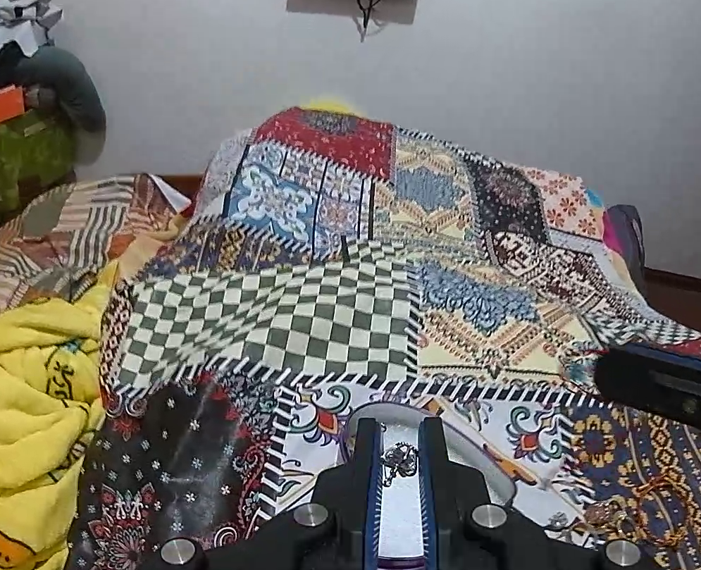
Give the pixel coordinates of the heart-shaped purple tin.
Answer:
[489, 475]

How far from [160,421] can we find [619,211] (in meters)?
1.711

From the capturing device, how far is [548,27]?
1193mm

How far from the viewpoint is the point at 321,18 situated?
1.230m

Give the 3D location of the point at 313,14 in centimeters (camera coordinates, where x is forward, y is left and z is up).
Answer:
(122.2, 14.7, 88.9)

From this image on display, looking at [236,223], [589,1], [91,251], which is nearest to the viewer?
[236,223]

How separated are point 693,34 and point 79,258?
2.120 metres

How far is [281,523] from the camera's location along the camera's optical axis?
0.075 m

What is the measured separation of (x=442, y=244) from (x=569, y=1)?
122.5 cm

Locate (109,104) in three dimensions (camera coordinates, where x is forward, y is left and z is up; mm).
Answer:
(1351, 921, 689)

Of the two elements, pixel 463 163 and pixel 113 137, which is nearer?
pixel 463 163

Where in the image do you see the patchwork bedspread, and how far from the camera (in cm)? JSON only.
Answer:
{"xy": [275, 320], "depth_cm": 30.6}

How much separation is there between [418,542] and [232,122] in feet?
4.947

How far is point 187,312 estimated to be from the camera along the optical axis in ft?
1.177

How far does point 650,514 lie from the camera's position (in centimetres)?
21.2

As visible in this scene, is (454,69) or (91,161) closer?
(454,69)

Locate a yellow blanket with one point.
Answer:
[7, 433]

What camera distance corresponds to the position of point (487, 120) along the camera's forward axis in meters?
1.407

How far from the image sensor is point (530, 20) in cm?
118.5

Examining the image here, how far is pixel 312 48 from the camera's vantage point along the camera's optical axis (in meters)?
1.289
